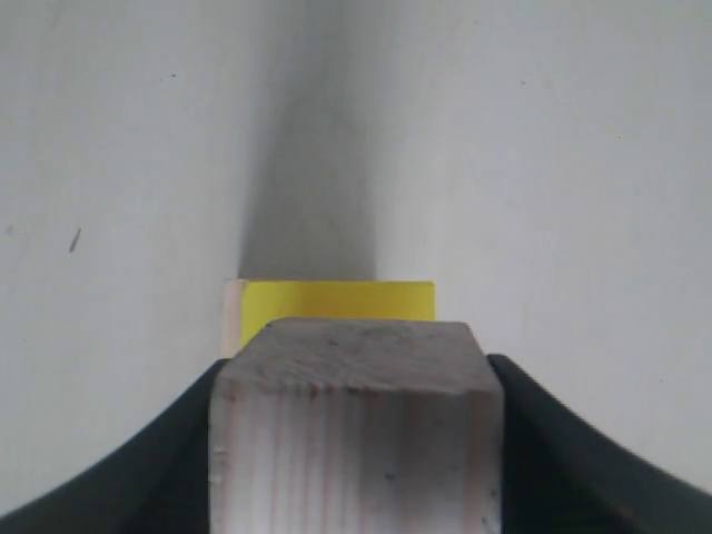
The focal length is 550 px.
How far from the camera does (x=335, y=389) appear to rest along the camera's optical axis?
0.275 feet

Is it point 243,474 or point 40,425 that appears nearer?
point 243,474

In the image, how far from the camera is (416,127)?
33.3cm

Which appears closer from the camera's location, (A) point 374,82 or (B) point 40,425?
(B) point 40,425

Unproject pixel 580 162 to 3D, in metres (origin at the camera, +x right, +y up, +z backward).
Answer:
(0.143, 0.052, -0.349)

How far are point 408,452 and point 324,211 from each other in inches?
9.61

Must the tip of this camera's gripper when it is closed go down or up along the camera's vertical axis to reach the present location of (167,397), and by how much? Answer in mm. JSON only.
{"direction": "down", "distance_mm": 47}

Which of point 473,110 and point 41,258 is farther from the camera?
point 473,110

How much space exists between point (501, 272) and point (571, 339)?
0.059 metres

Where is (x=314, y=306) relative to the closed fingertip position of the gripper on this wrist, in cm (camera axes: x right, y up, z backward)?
(-1.4, 1.5, -5.1)

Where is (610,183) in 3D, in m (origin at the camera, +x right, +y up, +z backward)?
(0.163, 0.040, -0.351)

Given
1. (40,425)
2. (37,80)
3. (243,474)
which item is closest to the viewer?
(243,474)

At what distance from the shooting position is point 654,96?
14.33 inches

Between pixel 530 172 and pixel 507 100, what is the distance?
1.88 inches

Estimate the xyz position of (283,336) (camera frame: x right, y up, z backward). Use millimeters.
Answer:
(-15, -19, -115)

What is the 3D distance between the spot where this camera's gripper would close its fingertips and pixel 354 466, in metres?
0.039

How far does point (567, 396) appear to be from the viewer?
329 mm

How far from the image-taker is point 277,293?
0.170 m

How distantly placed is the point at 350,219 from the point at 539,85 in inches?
5.94

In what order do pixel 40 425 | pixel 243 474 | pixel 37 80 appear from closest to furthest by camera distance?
pixel 243 474 → pixel 40 425 → pixel 37 80

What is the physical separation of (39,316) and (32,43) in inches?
5.84

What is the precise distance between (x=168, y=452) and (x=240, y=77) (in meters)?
0.275

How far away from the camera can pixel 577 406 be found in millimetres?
329

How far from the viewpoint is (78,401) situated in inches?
11.14

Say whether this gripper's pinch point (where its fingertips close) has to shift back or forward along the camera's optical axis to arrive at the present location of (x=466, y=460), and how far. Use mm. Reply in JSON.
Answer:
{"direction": "back", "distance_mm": 38}

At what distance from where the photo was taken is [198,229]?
304mm

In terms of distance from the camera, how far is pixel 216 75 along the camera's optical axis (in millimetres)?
317
